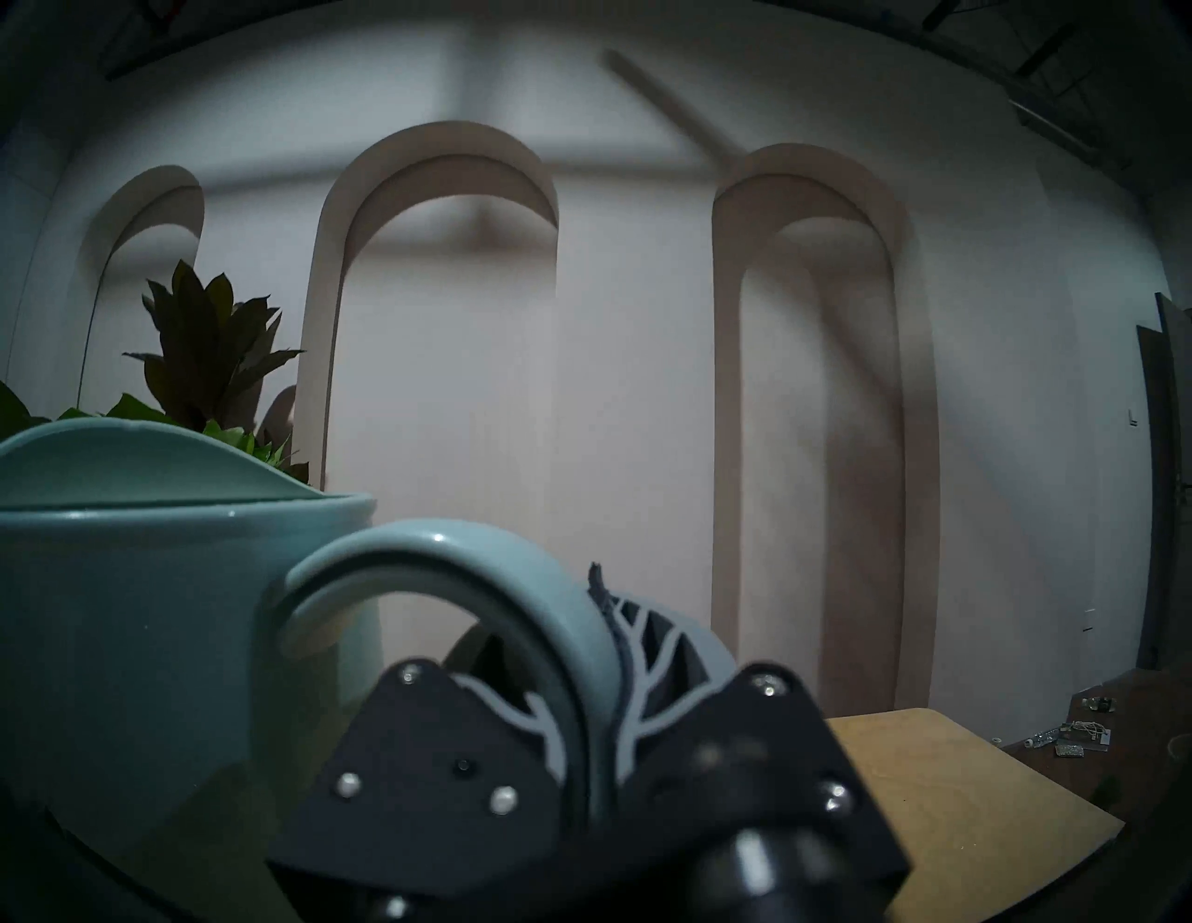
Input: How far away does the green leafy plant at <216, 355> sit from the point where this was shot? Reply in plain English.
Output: About 110.0 centimetres from the camera.
